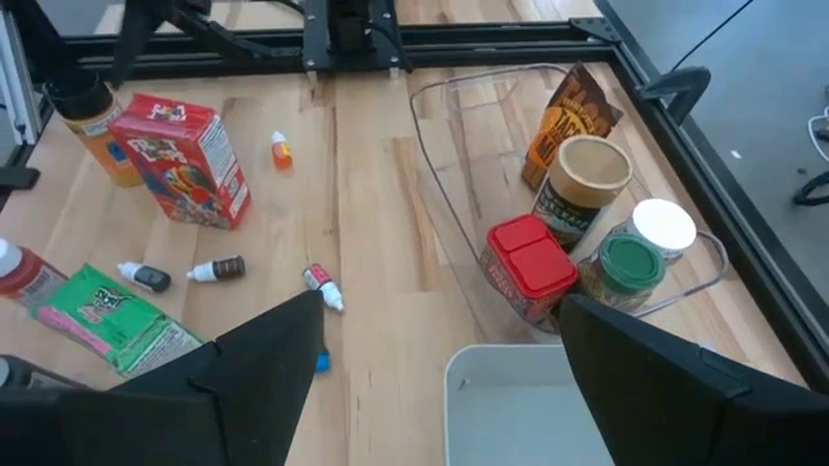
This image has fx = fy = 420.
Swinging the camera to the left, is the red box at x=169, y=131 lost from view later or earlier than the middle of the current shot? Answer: later
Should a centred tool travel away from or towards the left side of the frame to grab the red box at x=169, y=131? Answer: towards
